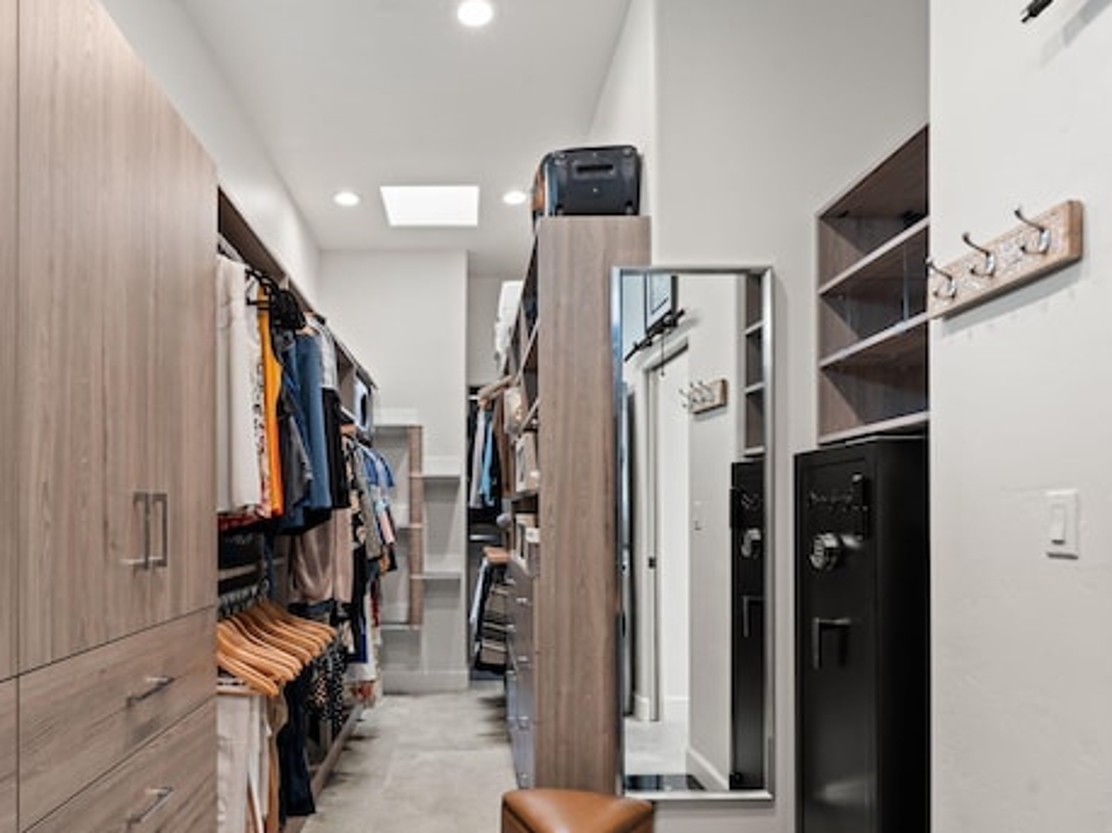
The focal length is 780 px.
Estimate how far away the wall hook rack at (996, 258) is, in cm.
146.7
